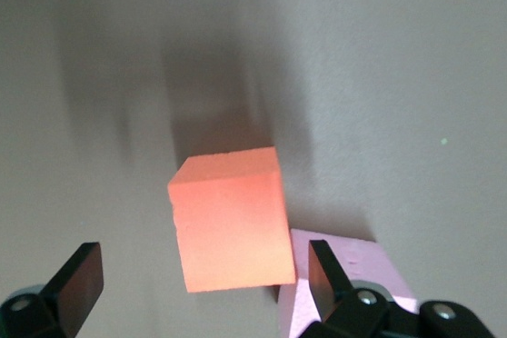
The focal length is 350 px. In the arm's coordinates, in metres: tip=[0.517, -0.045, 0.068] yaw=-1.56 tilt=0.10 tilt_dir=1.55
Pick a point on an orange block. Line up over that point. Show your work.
Orange block: pixel (229, 221)
Going straight down, the gripper lands at: (210, 234)
Error right in the picture: about 0.010 m
Error up in the picture: about 0.008 m
Picture right, in the arm's axes = (cos(yaw), sin(yaw)) = (cos(-1.56), sin(-1.56)) = (0.011, -1.000)
Picture up, in the arm's axes = (-sin(yaw), cos(yaw)) = (1.000, 0.011)
Move = error right * picture right + error up * picture up = 0.010 * (0.011, -1.000) + 0.008 * (1.000, 0.011) = (0.008, -0.010) m
Goal = tip + move = (0.517, -0.045) + (0.008, -0.010) = (0.525, -0.055) m
Distance to move = sqrt(0.008^2 + (-0.010)^2) = 0.013 m
Already lined up (within 0.02 m)? 0.013 < 0.02, so yes
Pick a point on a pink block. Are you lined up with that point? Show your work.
Pink block: pixel (369, 263)
Going straight down, the gripper lands at: (210, 234)
Error right in the picture: about 0.087 m
Error up in the picture: about -0.027 m
Picture right, in the arm's axes = (cos(yaw), sin(yaw)) = (cos(-1.56), sin(-1.56)) = (0.011, -1.000)
Picture up, in the arm's axes = (-sin(yaw), cos(yaw)) = (1.000, 0.011)
Move = error right * picture right + error up * picture up = 0.087 * (0.011, -1.000) + (-0.027) * (1.000, 0.011) = (-0.026, -0.087) m
Goal = tip + move = (0.517, -0.045) + (-0.026, -0.087) = (0.491, -0.132) m
Distance to move = sqrt((-0.026)^2 + (-0.087)^2) = 0.091 m
Lined up (within 0.02 m)? 0.091 >= 0.02, so no
